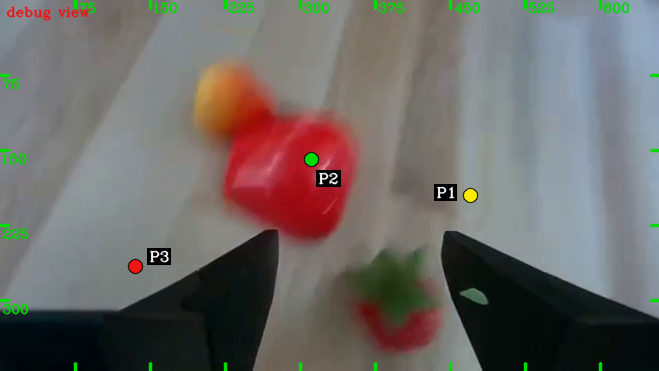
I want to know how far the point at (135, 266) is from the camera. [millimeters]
128 mm
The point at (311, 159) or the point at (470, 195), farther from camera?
the point at (470, 195)
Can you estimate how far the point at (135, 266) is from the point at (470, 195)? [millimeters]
159 mm
